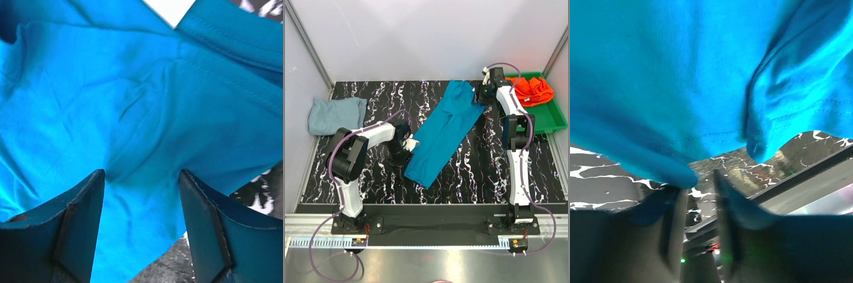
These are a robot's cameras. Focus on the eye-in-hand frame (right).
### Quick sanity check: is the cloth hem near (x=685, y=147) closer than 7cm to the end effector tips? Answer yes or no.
Yes.

